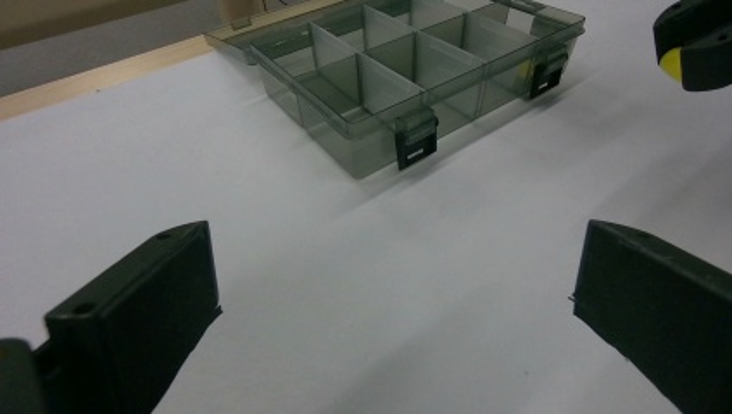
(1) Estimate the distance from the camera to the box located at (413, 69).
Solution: 27.1 cm
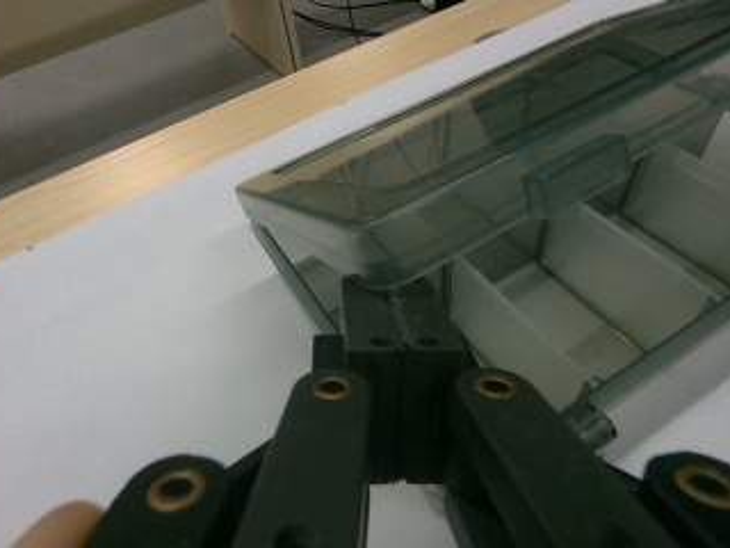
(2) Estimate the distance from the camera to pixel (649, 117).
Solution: 11.8 cm
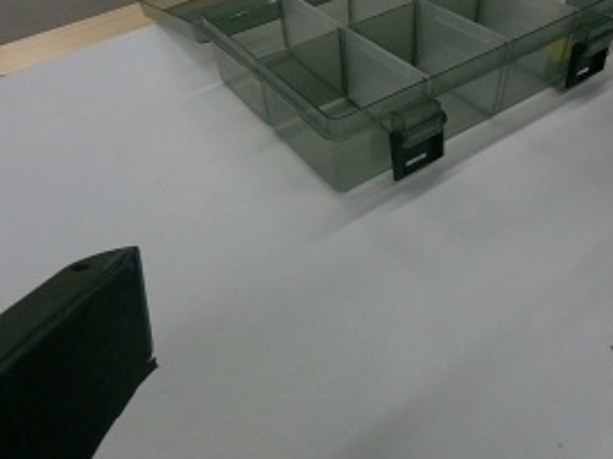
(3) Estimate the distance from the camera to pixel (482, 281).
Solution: 18.3 cm
